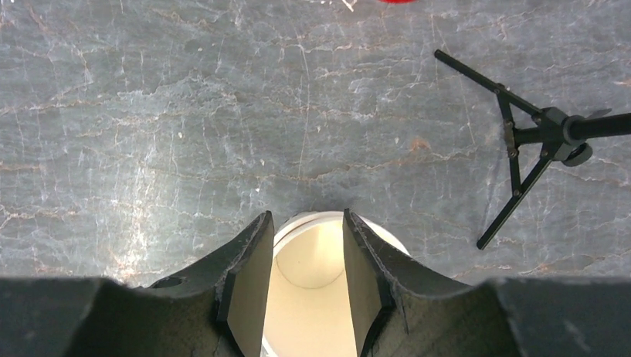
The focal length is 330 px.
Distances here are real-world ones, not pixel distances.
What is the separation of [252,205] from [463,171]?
200 mm

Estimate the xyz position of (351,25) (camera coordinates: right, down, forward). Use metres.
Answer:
(0.032, -0.137, 0.300)

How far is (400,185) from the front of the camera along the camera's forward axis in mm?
310

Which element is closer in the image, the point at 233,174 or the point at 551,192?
the point at 233,174

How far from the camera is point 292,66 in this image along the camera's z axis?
0.962ft

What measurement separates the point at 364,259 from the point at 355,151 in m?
0.22

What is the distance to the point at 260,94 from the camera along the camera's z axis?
29.0cm

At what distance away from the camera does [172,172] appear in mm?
281

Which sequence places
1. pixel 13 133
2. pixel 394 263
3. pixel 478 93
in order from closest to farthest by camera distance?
pixel 394 263 → pixel 13 133 → pixel 478 93

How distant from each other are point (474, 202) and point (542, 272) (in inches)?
4.08

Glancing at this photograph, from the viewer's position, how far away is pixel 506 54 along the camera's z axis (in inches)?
12.66

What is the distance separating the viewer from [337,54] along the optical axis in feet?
0.98

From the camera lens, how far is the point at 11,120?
26.3 centimetres

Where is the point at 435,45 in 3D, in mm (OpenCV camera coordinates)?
(112, -124, 311)

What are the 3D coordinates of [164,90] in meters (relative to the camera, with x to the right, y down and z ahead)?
(-0.128, -0.074, 0.279)

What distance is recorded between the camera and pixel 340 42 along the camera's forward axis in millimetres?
299

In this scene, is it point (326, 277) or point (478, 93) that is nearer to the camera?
point (326, 277)

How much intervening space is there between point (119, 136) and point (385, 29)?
0.25 metres

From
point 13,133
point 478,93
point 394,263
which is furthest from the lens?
point 478,93

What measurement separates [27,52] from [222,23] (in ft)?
0.51

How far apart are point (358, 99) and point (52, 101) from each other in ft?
0.84

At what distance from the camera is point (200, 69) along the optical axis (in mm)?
283

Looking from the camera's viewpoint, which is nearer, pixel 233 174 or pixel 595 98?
pixel 233 174
